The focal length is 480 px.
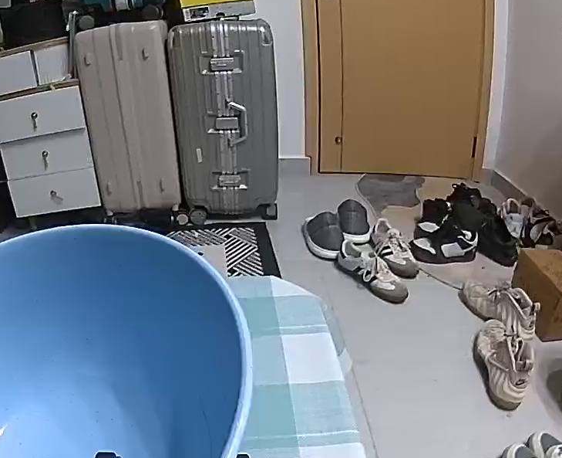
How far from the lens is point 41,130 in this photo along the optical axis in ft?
5.612

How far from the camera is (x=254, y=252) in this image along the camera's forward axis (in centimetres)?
175.7

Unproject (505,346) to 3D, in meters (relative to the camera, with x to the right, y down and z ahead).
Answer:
(0.634, 0.275, 1.179)

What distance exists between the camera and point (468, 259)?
176.8 cm

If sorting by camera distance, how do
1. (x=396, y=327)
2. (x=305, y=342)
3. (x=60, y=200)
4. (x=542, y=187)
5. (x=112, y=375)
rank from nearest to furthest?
(x=112, y=375) < (x=305, y=342) < (x=396, y=327) < (x=60, y=200) < (x=542, y=187)

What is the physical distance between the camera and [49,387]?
18.4 centimetres

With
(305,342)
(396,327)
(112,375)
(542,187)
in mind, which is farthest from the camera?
(542,187)

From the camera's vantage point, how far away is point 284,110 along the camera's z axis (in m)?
2.420

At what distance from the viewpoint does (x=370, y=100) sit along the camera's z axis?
2457 mm

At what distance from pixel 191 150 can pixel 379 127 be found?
1.151 m

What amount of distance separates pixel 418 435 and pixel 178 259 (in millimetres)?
1046

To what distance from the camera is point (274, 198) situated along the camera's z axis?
6.546ft

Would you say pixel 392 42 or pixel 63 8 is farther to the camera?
pixel 392 42

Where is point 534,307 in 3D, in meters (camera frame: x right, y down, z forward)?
(0.804, 0.183, 1.317)

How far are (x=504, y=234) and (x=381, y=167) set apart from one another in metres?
0.958

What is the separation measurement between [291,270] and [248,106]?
652 mm

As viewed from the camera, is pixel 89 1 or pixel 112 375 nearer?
pixel 112 375

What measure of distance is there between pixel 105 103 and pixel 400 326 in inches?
52.01

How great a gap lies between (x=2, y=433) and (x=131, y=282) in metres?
0.091

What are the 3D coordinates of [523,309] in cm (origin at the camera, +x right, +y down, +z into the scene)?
(76.5, 19.3, 132.1)

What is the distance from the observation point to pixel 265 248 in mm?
1794

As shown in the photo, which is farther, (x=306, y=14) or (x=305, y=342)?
(x=306, y=14)

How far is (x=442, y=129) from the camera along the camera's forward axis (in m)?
2.580
